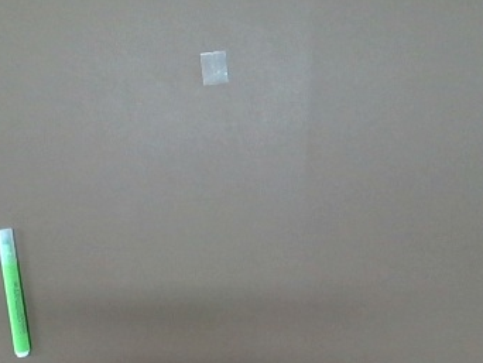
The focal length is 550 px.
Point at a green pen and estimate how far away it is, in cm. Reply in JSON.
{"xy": [4, 235], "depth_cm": 54.4}
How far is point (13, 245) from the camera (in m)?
0.547
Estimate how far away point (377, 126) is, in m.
0.522
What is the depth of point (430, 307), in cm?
54.7
